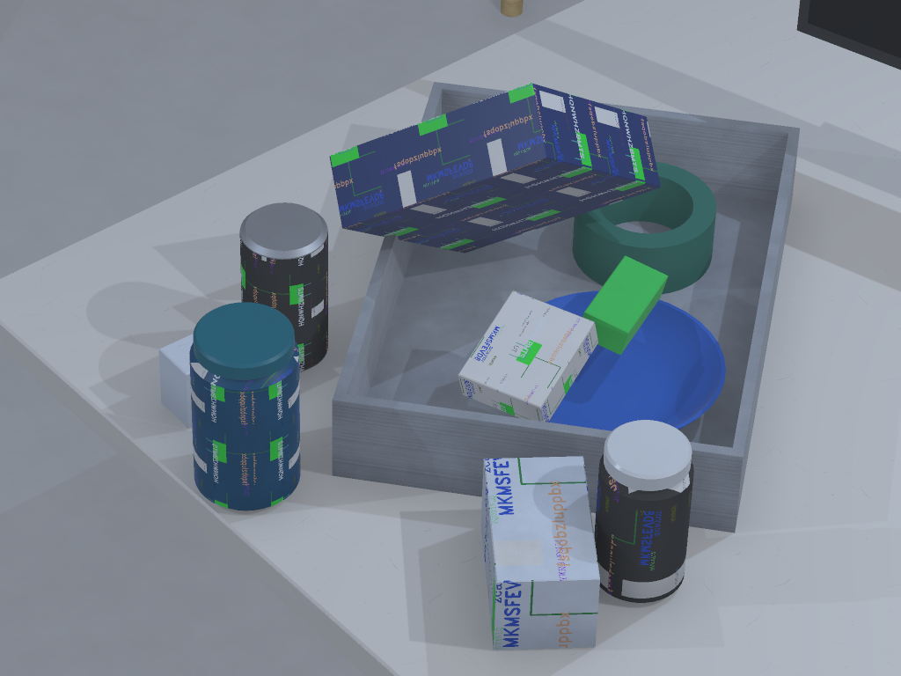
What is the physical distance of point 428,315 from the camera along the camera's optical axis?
8.521 ft

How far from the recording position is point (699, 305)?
2613 mm

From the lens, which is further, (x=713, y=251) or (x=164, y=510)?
(x=164, y=510)

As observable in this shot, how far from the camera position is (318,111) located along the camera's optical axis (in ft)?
13.18

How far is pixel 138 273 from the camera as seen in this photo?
2634 millimetres

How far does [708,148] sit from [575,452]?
1.295ft

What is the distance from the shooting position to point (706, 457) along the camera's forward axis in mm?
2380

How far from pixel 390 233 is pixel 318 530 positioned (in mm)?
265

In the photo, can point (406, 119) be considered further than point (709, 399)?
Yes

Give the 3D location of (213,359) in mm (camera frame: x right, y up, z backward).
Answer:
(-167, -15, -2340)

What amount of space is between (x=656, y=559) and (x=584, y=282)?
363mm

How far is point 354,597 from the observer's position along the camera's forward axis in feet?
7.75

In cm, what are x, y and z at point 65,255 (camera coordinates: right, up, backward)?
(-30.7, 6.6, -264.9)

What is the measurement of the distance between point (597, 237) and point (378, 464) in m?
0.29

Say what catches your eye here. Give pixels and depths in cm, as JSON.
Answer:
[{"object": "jar", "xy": [643, 510], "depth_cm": 229.9}]

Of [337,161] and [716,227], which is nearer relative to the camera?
[337,161]

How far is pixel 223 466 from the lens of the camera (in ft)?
7.86

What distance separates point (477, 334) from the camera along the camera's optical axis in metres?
2.58
